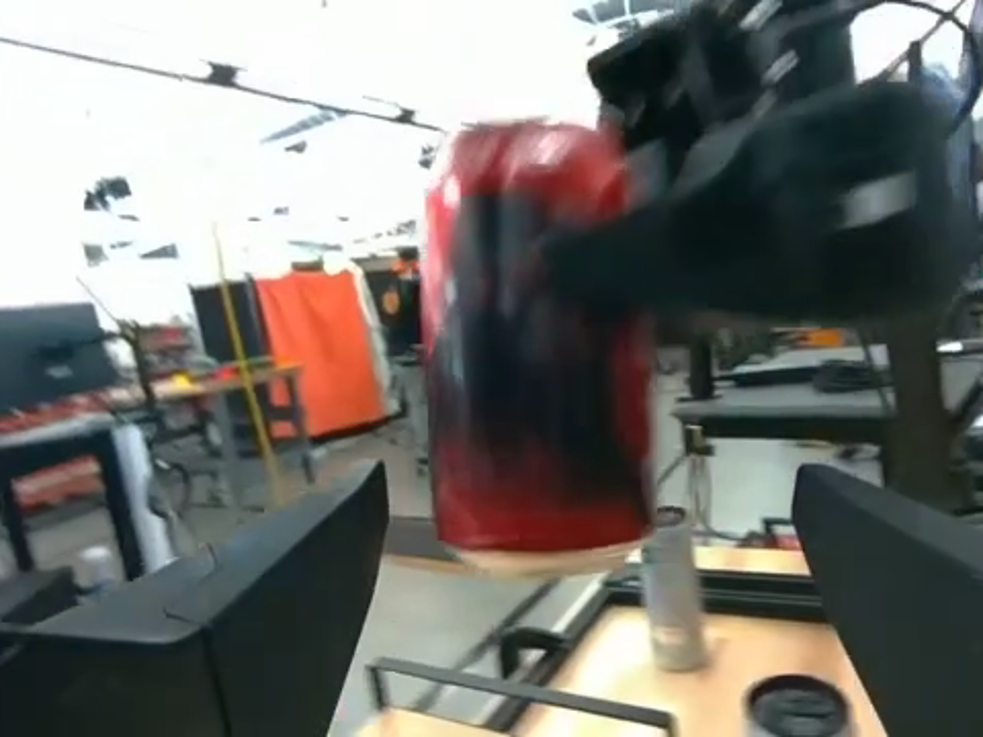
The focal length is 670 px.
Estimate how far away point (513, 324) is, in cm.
17.5
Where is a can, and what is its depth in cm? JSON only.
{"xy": [537, 351], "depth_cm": 17.6}
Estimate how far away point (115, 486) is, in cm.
312.2
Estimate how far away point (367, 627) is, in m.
2.648
